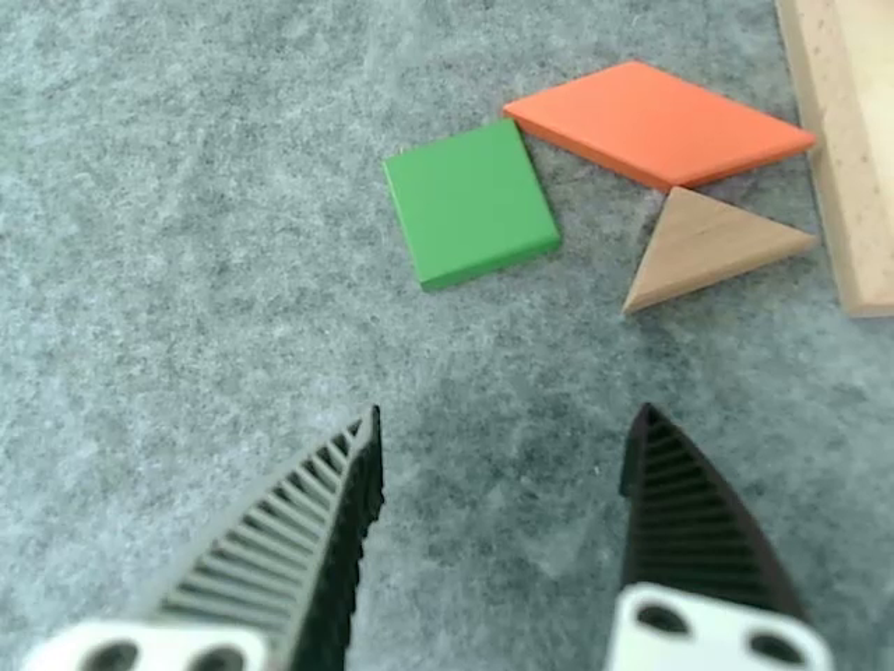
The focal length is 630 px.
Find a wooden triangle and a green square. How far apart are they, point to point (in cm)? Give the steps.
Wooden triangle: at (713, 243), depth ~ 13.7 cm
Green square: at (471, 199), depth ~ 14.4 cm
Difference in the image plane ~ 5.3 cm
Depth difference = 14.4 - 13.7 = 0.7 cm
Total distance = sqrt(difference in the image plane**2 + depth difference**2) = sqrt(5.3**2 + 0.7**2) = 5.3 cm
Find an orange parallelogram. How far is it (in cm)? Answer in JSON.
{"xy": [655, 120], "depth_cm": 14.7}
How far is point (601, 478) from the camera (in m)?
0.133
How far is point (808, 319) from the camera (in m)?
0.137
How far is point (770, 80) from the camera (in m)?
0.151
